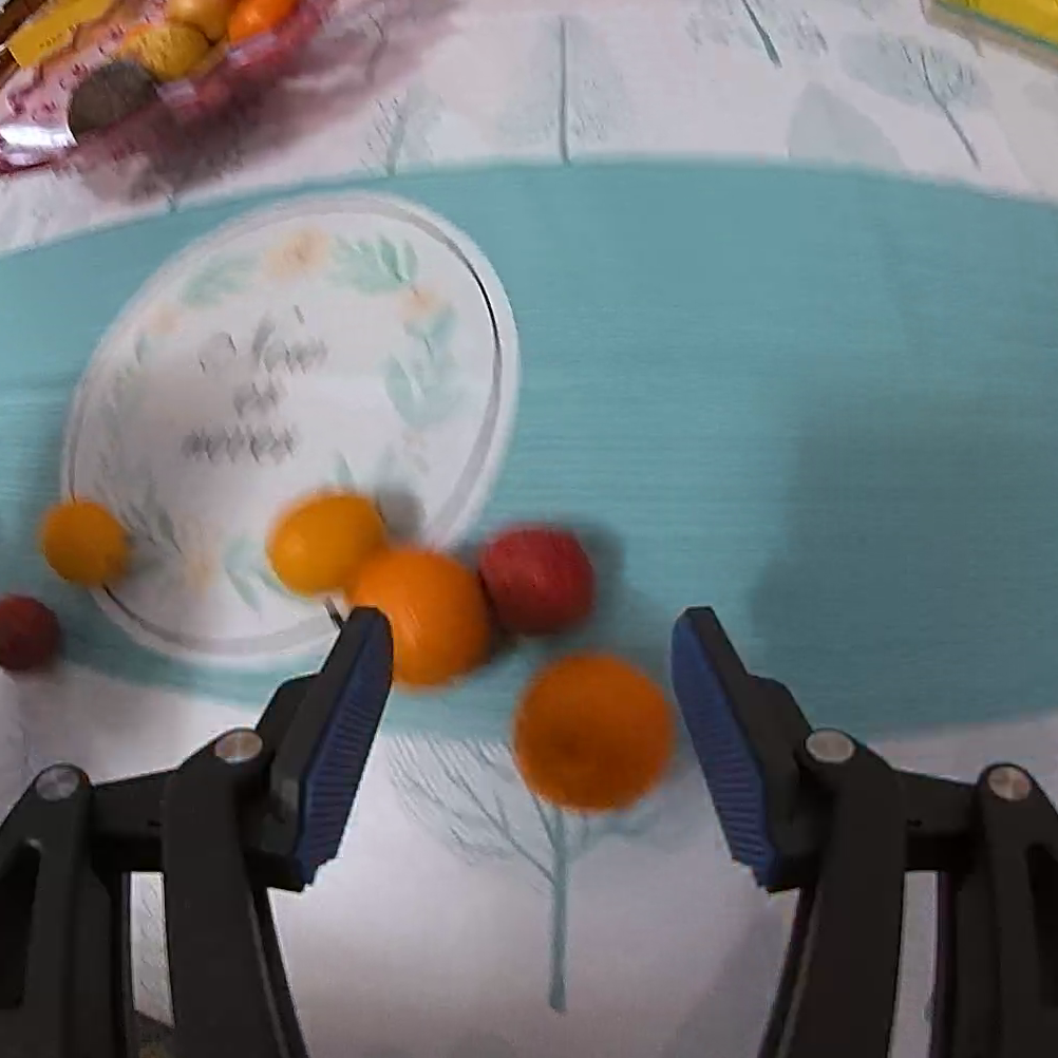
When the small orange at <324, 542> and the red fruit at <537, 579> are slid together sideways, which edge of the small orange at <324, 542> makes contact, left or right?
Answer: right
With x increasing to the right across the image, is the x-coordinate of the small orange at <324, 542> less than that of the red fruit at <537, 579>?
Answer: yes
